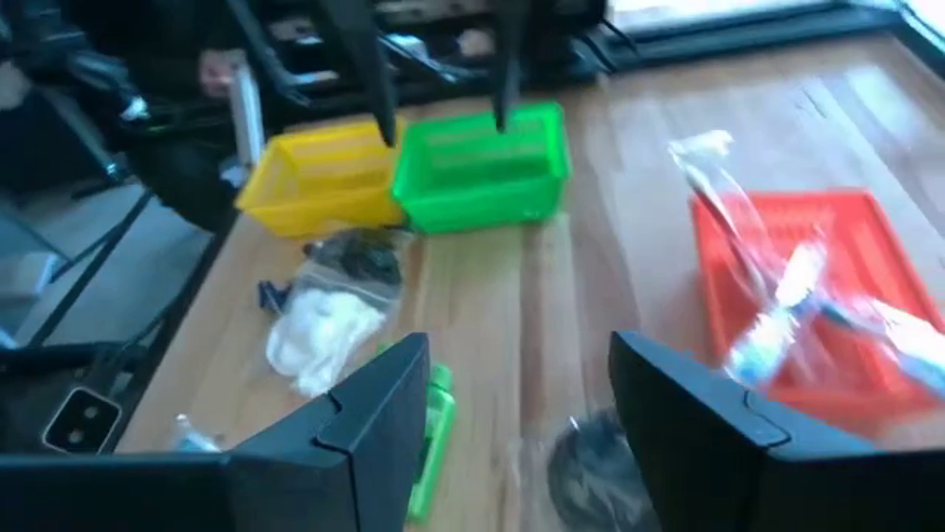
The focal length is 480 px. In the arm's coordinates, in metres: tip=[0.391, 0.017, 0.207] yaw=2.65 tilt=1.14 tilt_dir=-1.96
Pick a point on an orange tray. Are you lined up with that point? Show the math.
Orange tray: pixel (880, 396)
Going straight down, the gripper lands: below the picture
Error right in the picture ≈ 0.155 m
Error up in the picture ≈ 0.051 m
Picture right, in the arm's axes = (cos(yaw), sin(yaw)) = (cos(2.65), sin(2.65)) = (-0.882, 0.472)
Picture up, in the arm's axes = (-sin(yaw), cos(yaw)) = (-0.472, -0.882)
Move = error right × picture right + error up × picture up = 0.155 × (-0.882, 0.472) + 0.051 × (-0.472, -0.882) = (-0.161, 0.028) m
Goal = tip + move = (0.391, 0.017) + (-0.161, 0.028) = (0.230, 0.045) m
Length of the move = √((-0.161)² + 0.028²) = 0.163 m
Lined up (within 0.02 m)? 0.163 ≥ 0.02, so no
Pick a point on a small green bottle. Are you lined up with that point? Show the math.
Small green bottle: pixel (440, 404)
Going straight down, the gripper lands: below the picture
Error right in the picture ≈ -0.079 m
Error up in the picture ≈ 0.090 m
Picture right, in the arm's axes = (cos(yaw), sin(yaw)) = (cos(2.65), sin(2.65)) = (-0.882, 0.472)
Picture up, in the arm's axes = (-sin(yaw), cos(yaw)) = (-0.472, -0.882)
Move = error right × picture right + error up × picture up = -0.079 × (-0.882, 0.472) + 0.090 × (-0.472, -0.882) = (0.027, -0.117) m
Goal = tip + move = (0.391, 0.017) + (0.027, -0.117) = (0.418, -0.100) m
Length of the move = √(0.027² + (-0.117)²) = 0.120 m
Lined up (within 0.02 m)? 0.120 ≥ 0.02, so no
